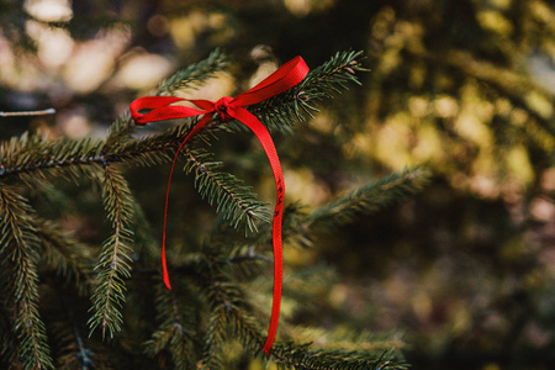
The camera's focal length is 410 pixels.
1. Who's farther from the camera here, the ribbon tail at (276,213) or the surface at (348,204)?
the surface at (348,204)
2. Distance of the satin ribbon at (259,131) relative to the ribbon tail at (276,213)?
1.9 inches
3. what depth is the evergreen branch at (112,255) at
9.2 inches
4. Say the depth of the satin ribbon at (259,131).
8.9 inches
